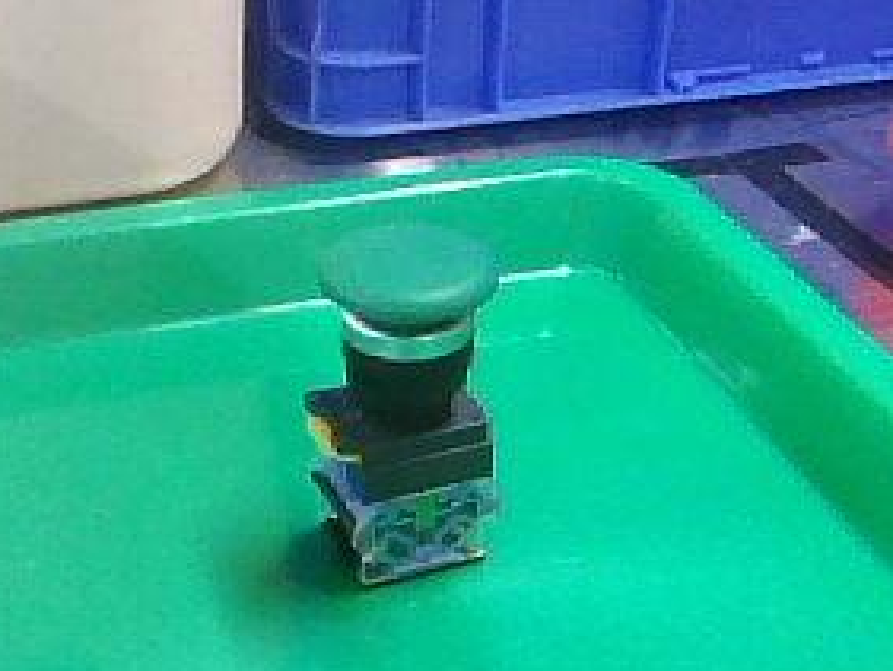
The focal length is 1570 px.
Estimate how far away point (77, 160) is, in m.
0.51
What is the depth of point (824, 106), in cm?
61.1
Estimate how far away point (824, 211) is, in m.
0.54
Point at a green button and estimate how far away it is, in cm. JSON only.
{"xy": [398, 275], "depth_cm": 32.6}
